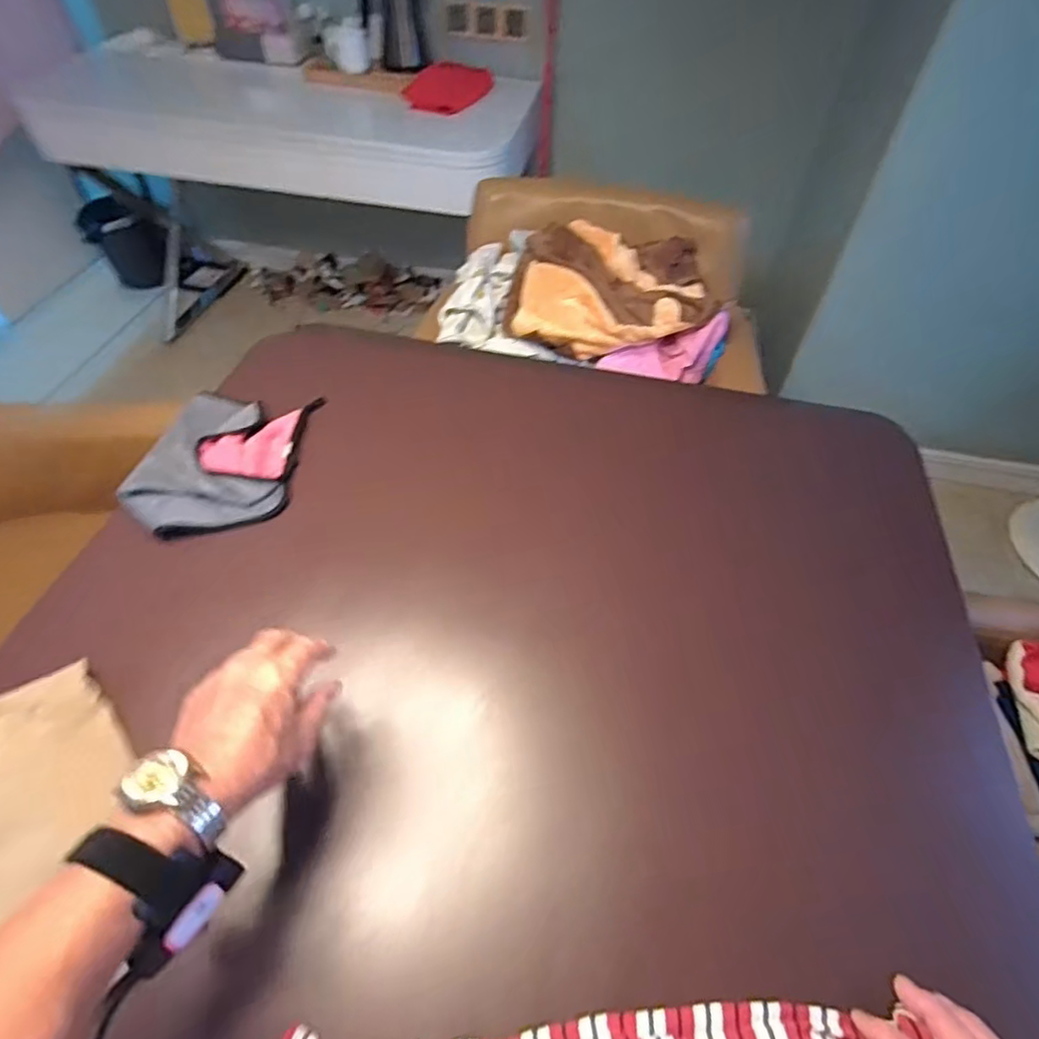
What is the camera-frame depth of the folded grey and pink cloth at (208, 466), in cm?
73.7
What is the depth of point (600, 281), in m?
1.14
